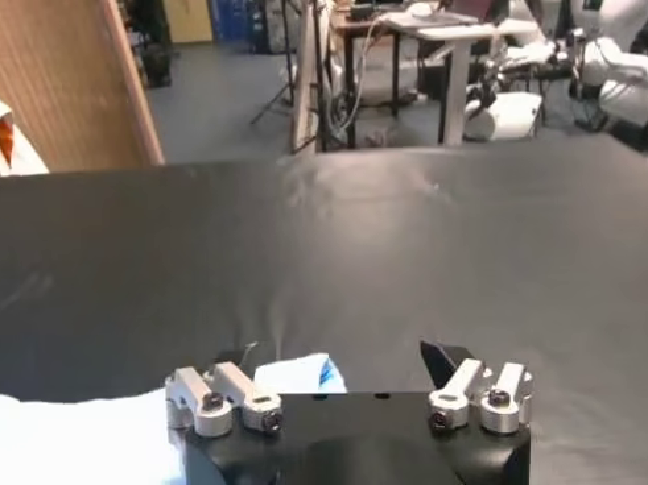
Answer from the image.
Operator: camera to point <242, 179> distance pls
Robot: ~496 mm
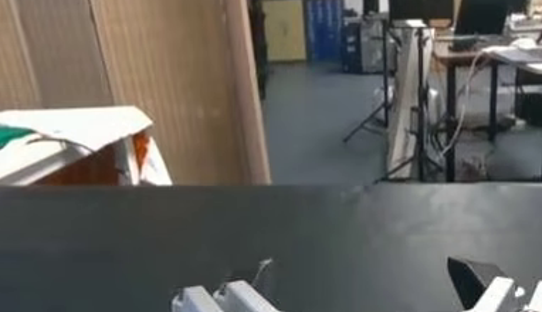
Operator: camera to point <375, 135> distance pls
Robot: ~3612 mm
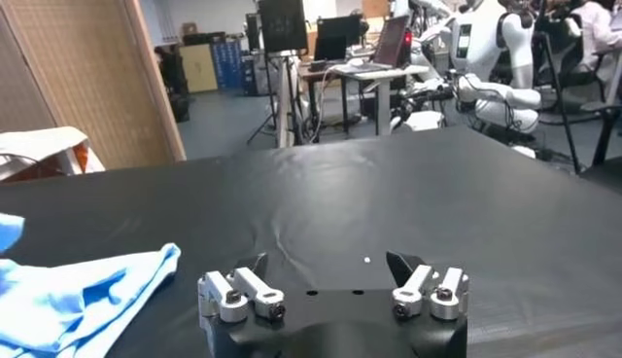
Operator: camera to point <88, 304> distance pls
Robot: ~298 mm
